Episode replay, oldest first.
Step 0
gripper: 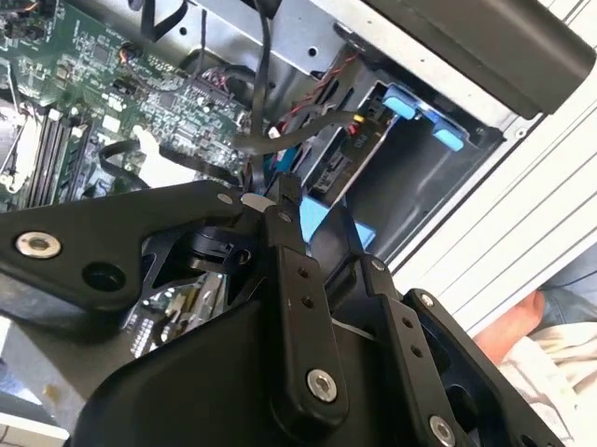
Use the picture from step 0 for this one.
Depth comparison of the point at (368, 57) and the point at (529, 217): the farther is the point at (529, 217).
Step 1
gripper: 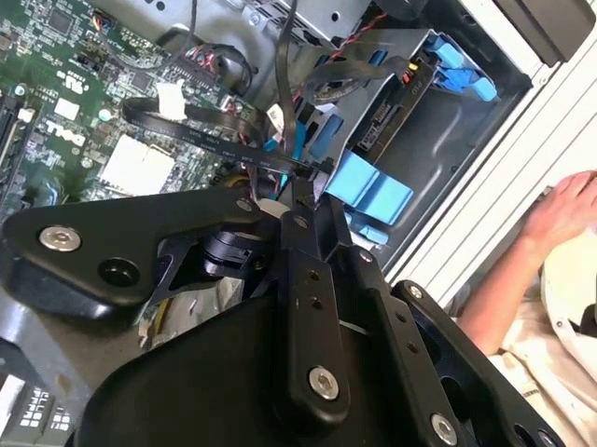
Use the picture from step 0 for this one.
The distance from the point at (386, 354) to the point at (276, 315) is 2.8 cm.
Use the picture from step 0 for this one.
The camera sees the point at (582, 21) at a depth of 29.5 cm.
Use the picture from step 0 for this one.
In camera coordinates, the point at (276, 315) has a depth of 7.7 cm.
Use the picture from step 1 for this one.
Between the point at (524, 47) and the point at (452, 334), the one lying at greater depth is the point at (524, 47).
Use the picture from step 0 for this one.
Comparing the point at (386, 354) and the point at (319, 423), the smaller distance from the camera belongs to the point at (319, 423).
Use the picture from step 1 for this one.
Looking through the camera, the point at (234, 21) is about 28.6 cm away.
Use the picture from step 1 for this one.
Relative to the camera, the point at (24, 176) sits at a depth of 28.0 cm.
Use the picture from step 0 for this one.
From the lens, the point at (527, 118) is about 16.9 cm away.
